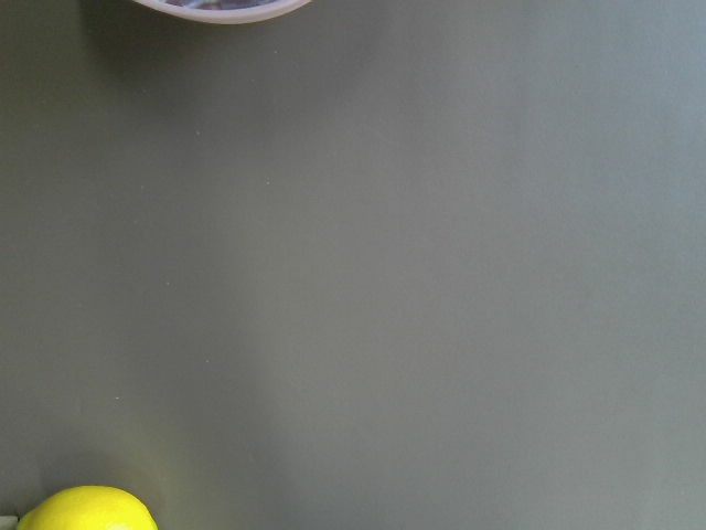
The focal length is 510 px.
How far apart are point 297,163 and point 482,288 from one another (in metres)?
0.167

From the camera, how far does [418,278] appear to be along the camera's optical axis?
1.259ft

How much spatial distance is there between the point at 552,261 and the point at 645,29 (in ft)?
0.587

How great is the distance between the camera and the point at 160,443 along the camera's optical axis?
15.30 inches

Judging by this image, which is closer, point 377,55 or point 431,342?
point 377,55

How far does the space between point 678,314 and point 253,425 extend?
13.66 inches

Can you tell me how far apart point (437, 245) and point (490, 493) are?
211 mm

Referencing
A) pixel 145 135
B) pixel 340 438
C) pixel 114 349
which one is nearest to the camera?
pixel 145 135

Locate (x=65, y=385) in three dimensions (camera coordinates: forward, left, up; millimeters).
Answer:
(375, 213, -90)

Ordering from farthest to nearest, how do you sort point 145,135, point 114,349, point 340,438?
point 340,438 > point 114,349 > point 145,135

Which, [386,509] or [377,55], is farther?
[386,509]

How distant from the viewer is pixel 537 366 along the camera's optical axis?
1.322 feet

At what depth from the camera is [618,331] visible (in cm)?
40.4

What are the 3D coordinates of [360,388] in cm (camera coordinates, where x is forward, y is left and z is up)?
(39.4, -0.4, -9.6)

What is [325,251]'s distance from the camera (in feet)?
1.229

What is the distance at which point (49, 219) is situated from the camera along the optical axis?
1.164 feet

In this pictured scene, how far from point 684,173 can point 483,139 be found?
0.523 ft

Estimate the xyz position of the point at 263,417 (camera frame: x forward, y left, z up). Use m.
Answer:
(0.392, 0.070, -0.119)

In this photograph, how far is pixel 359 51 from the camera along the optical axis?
35.3 centimetres

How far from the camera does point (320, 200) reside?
1.208 feet

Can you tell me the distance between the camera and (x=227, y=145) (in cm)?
35.6

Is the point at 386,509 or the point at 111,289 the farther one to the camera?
the point at 386,509

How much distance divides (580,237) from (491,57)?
0.490 ft
